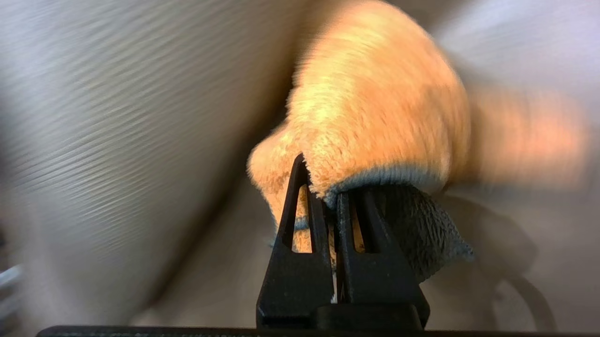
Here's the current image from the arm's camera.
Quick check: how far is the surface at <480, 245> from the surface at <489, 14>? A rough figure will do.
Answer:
around 13 centimetres
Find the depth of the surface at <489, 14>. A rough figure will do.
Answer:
around 15 centimetres
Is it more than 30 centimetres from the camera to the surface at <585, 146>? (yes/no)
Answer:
no
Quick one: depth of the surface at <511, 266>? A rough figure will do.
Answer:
around 17 centimetres
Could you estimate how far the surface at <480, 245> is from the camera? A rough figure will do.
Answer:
around 18 centimetres
